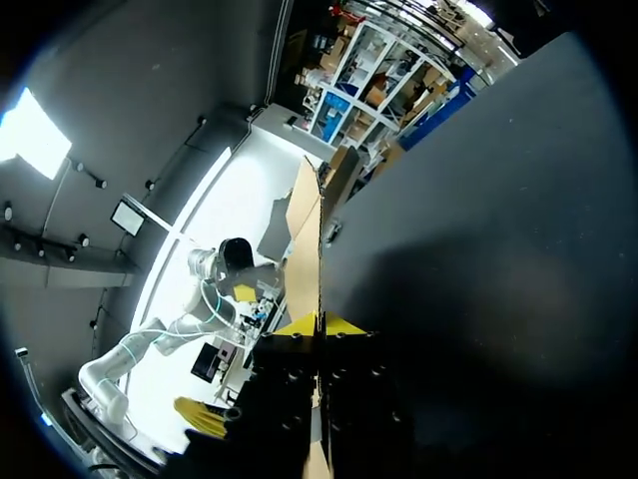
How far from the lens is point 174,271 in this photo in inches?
114.34

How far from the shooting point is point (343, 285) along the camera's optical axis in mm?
395

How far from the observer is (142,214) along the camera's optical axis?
1.275 meters

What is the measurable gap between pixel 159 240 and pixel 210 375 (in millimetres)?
2318

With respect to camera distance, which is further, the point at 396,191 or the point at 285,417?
the point at 396,191

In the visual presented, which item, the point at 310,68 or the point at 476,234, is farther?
the point at 310,68

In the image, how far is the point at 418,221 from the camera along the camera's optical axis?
0.265 m

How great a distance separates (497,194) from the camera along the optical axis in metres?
0.142

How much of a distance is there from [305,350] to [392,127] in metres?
3.003

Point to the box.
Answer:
(304, 248)

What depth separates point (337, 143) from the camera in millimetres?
3480

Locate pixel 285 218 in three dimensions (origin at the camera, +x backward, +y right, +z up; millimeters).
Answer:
(-3227, -526, 333)

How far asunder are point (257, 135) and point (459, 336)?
4.334 metres

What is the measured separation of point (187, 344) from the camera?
104.49 inches

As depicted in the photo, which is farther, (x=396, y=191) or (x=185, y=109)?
(x=185, y=109)

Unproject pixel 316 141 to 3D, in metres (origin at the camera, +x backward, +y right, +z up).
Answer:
(-3.594, -0.059, 1.815)

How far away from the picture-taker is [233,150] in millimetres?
3430

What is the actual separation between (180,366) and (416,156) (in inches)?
159.73
